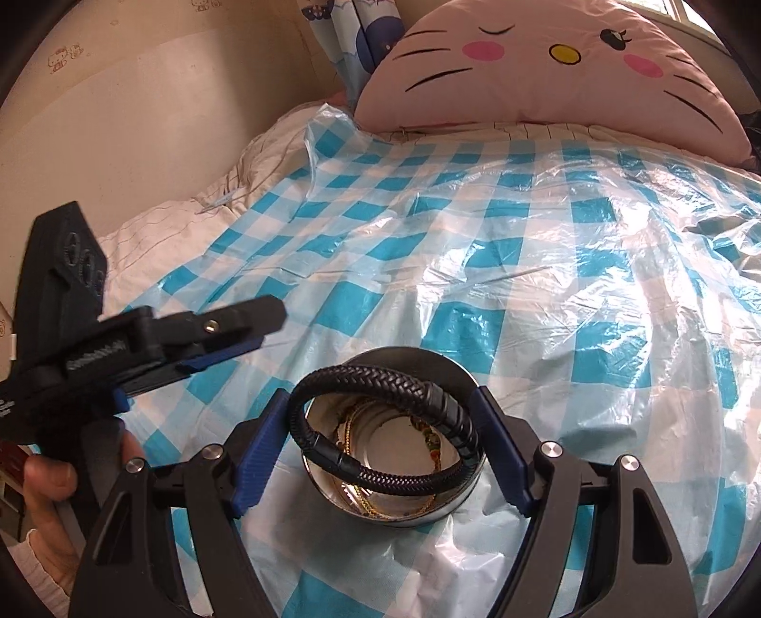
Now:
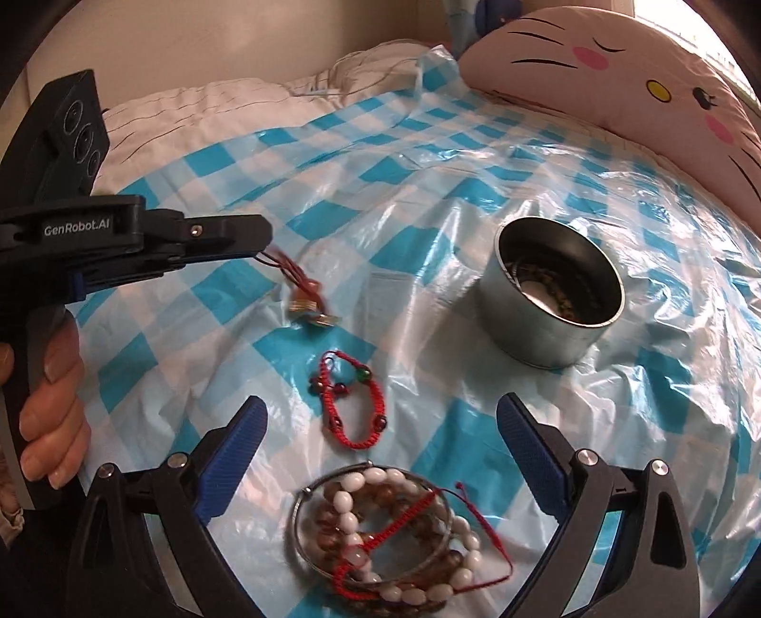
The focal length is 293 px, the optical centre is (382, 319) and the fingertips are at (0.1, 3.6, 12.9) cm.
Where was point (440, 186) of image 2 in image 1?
[309, 306]
